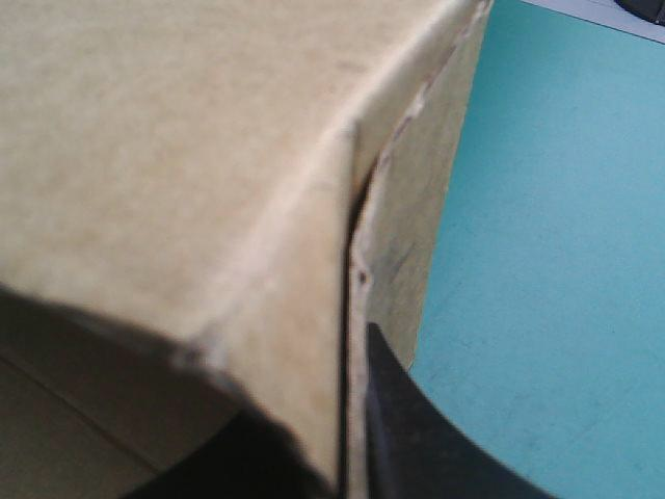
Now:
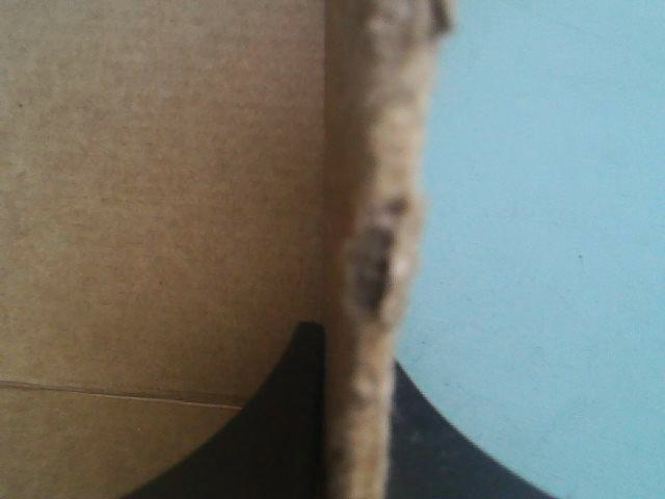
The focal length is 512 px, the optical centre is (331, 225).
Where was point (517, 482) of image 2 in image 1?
on the gripper
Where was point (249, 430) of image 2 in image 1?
on the gripper
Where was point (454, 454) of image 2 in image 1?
on the gripper
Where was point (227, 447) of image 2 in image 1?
on the gripper
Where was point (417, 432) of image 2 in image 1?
on the gripper
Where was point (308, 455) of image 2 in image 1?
on the gripper
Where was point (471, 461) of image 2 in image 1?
on the gripper
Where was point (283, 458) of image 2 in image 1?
on the gripper
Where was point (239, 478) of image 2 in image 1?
on the gripper
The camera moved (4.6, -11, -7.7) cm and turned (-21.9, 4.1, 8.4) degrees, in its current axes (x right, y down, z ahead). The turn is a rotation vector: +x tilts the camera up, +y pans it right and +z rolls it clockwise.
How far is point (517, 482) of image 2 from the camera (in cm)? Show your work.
Match in image 1: it moves with the camera, so can't triangulate
Depth by eye ≈ 6.3 cm
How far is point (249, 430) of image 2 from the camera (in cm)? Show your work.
Match in image 1: it moves with the camera, so can't triangulate
Depth by eye ≈ 7.5 cm
